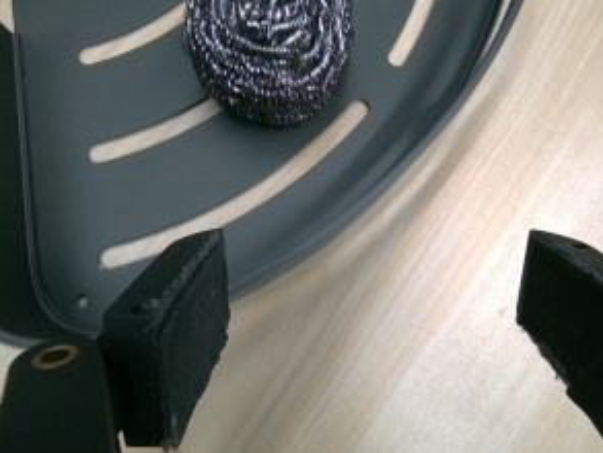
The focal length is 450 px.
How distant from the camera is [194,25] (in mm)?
148

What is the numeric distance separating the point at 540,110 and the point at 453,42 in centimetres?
4.8

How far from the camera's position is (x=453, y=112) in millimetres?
176

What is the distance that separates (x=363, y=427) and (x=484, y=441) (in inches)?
1.83

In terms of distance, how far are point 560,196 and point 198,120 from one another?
0.498 feet

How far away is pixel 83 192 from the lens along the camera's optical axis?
17.4 centimetres

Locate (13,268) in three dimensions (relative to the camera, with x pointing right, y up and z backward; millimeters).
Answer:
(-96, -14, -157)

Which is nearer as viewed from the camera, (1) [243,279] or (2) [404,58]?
(1) [243,279]

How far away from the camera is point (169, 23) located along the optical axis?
188 mm

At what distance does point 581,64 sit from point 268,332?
17.8cm

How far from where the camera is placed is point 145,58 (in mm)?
184

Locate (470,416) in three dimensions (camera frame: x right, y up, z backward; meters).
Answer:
(0.064, -0.072, -0.163)

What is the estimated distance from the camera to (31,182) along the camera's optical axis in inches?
6.86

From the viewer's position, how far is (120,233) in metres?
0.172

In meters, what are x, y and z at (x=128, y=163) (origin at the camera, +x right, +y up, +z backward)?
(-0.066, 0.024, -0.176)

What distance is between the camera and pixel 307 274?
0.171m

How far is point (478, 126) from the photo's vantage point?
0.602ft

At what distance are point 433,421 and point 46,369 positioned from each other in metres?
0.140

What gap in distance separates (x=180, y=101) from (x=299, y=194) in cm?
6.0
